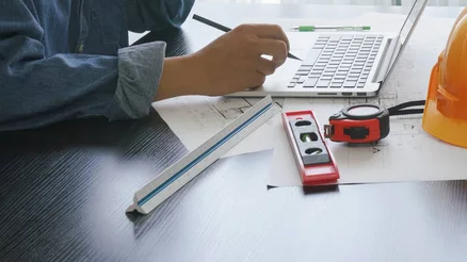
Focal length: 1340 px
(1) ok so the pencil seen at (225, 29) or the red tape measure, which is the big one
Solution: pencil
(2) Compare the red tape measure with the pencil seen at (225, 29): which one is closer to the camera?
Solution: red tape measure
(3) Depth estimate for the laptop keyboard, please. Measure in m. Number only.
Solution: 2.10
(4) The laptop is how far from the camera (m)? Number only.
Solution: 2.14
